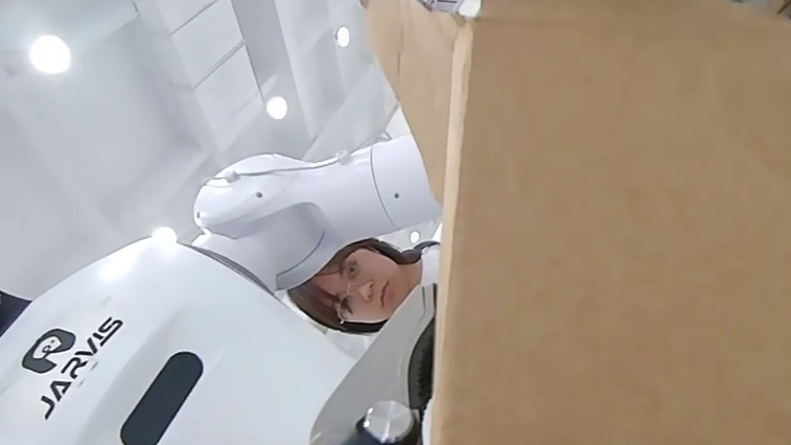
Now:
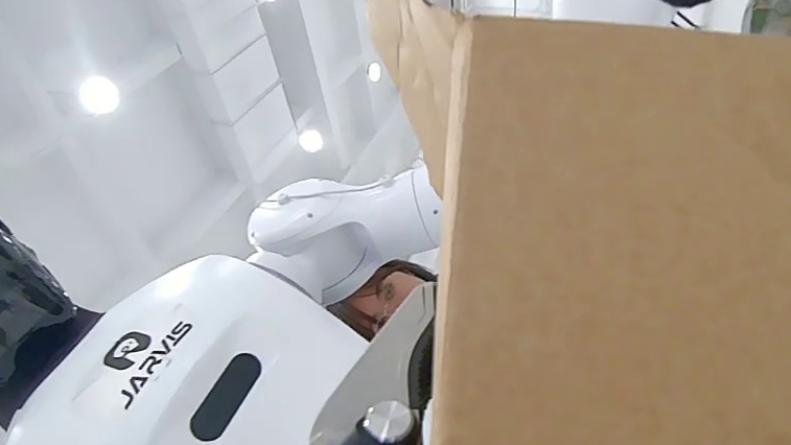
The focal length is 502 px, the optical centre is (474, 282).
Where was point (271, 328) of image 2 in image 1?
[214, 322]
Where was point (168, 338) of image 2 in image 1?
[95, 337]
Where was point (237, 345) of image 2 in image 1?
[175, 342]
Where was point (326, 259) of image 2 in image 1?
[280, 242]
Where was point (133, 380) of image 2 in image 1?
[54, 385]
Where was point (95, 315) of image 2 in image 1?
[21, 304]
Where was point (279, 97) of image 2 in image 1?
[242, 60]
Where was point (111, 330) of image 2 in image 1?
[33, 326]
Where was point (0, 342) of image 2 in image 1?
out of view
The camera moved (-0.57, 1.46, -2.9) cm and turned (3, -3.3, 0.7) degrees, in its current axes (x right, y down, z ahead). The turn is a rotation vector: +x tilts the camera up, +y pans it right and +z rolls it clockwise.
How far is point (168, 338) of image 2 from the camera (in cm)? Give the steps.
In image 1: (95, 337)
Lens distortion: too large to triangulate
Depth by eye: about 35.2 cm
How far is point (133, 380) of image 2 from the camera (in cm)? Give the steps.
In image 1: (54, 385)
Lens distortion: too large to triangulate
Depth by eye: about 33.1 cm
